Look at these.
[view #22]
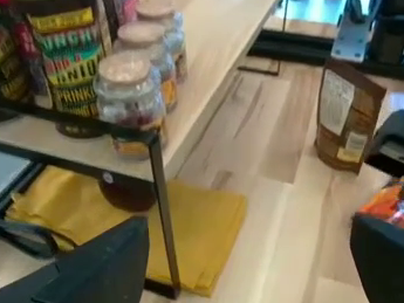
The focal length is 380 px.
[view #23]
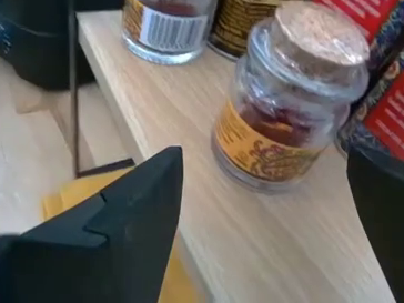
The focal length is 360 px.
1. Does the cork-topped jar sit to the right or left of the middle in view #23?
right
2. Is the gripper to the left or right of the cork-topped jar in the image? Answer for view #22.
right
